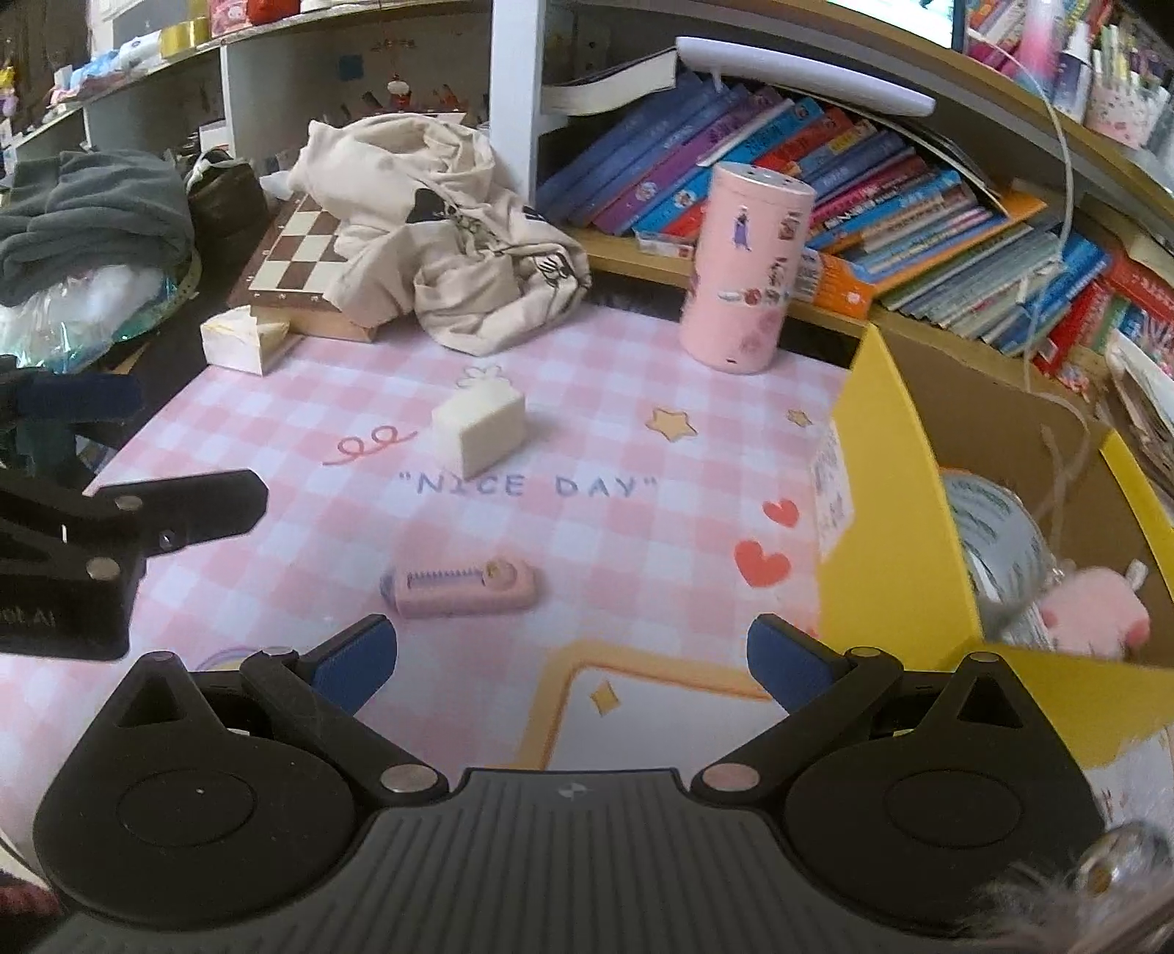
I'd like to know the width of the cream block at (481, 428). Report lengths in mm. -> Around 67 mm across.
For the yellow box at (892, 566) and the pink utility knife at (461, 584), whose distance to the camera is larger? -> The farther one is the pink utility knife.
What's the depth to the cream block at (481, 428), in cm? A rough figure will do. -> Depth: 31 cm.
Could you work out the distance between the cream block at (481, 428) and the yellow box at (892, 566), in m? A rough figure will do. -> My estimate is 0.23 m.
